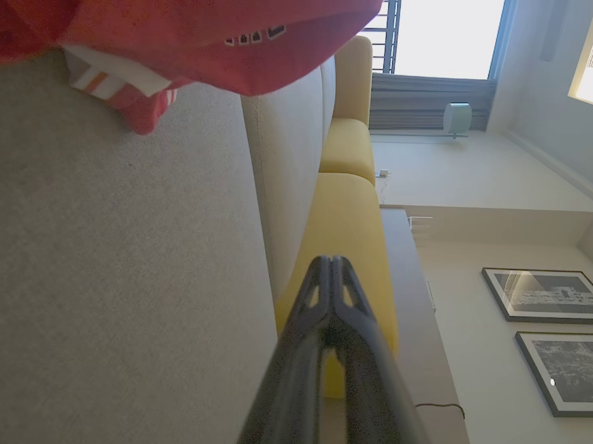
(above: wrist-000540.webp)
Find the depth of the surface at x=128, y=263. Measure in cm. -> ~19.1 cm
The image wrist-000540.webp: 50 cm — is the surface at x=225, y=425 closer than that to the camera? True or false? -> True
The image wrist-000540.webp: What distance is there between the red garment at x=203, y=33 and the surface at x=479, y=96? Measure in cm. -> ~385.7 cm
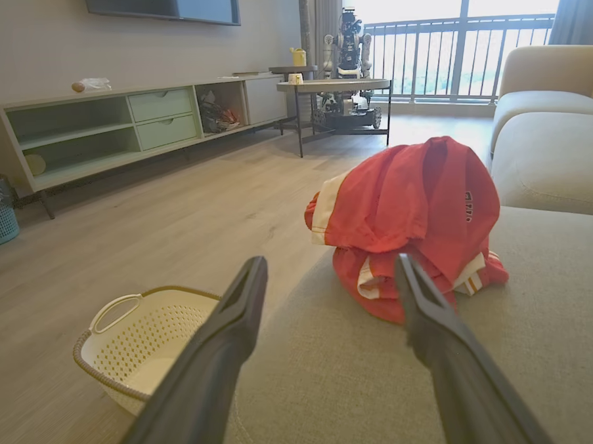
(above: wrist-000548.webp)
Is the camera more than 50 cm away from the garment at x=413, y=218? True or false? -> False
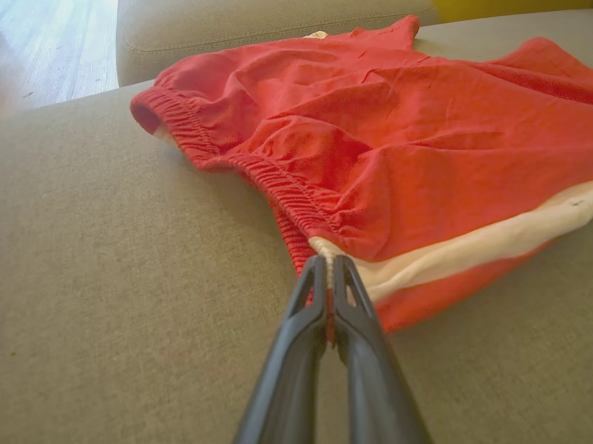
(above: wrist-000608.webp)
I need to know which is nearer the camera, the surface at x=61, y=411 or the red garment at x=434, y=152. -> The surface at x=61, y=411
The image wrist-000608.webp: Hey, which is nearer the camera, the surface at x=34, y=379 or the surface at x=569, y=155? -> The surface at x=34, y=379
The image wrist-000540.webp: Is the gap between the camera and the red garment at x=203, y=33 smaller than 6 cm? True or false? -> False
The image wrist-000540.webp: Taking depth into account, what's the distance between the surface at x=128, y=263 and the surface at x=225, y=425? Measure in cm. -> ~24.9 cm
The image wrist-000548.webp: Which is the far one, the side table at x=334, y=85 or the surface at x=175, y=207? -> The side table at x=334, y=85
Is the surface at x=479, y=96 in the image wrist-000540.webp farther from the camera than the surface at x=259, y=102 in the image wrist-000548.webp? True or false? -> True
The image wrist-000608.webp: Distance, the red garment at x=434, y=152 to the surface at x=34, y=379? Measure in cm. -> ~21.4 cm
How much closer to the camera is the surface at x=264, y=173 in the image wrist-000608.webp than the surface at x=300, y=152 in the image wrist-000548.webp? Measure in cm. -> 208.8 cm
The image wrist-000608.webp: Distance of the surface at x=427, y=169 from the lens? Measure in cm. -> ~16.2 cm
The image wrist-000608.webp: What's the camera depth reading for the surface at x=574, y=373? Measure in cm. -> ~12.8 cm
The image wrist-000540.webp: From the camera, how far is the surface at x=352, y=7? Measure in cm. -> ~12.3 cm
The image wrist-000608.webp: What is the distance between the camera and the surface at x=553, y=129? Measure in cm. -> ~19.6 cm
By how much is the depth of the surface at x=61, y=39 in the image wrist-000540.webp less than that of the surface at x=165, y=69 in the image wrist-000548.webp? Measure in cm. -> 207.0 cm
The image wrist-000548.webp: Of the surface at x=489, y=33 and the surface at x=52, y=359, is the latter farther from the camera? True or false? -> False
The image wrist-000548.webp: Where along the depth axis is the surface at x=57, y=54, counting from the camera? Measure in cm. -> ~166.8 cm
